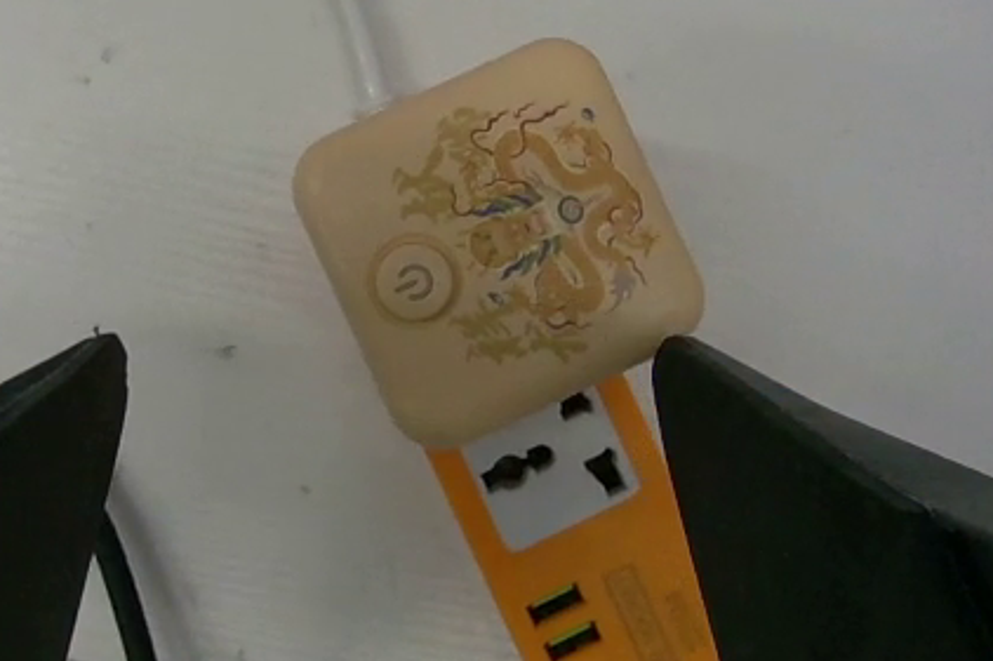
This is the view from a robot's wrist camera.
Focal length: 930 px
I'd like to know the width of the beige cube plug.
Something like 5.5 cm.
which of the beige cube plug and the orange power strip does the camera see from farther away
It would be the orange power strip.
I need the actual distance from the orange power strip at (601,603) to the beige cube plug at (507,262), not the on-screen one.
It's about 10.2 cm.
